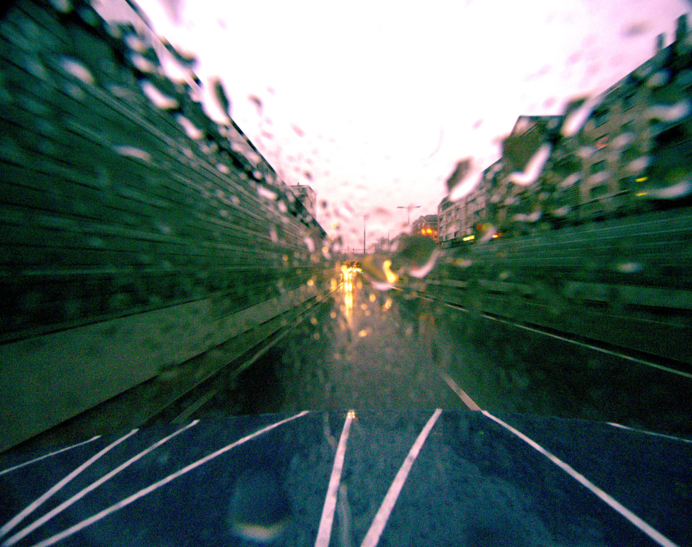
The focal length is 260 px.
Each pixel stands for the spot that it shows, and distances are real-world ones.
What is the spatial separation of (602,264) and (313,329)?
16685 millimetres

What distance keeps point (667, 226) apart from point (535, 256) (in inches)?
337

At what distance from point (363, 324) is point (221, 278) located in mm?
5076

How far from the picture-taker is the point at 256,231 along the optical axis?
7742 mm

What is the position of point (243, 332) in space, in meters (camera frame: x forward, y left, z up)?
(6.55, 2.60, -1.50)

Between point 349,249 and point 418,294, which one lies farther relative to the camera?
point 349,249

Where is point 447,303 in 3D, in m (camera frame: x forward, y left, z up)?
(13.38, -5.28, -1.59)

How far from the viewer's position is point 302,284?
14.1 metres

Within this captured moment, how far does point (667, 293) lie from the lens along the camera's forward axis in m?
11.2

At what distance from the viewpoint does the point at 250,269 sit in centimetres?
722

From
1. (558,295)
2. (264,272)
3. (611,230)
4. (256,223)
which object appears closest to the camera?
(256,223)

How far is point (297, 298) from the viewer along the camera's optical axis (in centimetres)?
1280

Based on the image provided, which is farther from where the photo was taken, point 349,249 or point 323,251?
point 349,249

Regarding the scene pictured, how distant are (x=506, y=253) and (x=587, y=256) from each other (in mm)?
8520

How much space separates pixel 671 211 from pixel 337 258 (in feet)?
122

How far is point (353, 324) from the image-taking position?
896 centimetres

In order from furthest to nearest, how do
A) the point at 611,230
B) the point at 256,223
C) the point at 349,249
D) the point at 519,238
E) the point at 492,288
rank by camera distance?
the point at 349,249 > the point at 492,288 > the point at 519,238 > the point at 611,230 > the point at 256,223

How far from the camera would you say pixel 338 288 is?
33.4 m

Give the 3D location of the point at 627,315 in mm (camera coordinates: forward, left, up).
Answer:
(12814, -14275, -2157)

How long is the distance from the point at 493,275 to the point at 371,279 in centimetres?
4531

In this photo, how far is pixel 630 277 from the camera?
12804mm

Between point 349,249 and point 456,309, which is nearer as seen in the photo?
point 456,309

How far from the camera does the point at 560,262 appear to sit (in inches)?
684
